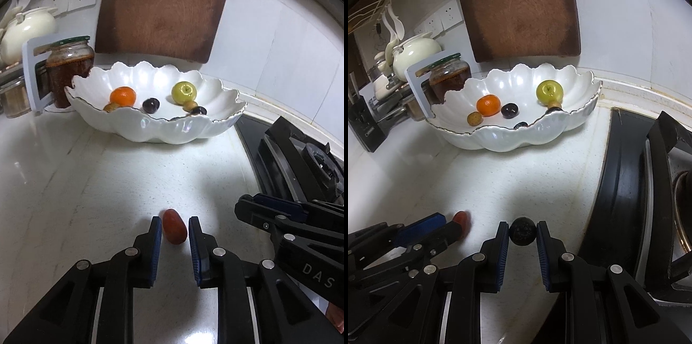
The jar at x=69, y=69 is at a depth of 202 mm.
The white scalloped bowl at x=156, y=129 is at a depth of 156 mm.
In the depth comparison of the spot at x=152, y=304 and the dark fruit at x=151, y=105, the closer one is the spot at x=152, y=304.
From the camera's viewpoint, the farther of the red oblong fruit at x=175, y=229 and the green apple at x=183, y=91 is the green apple.
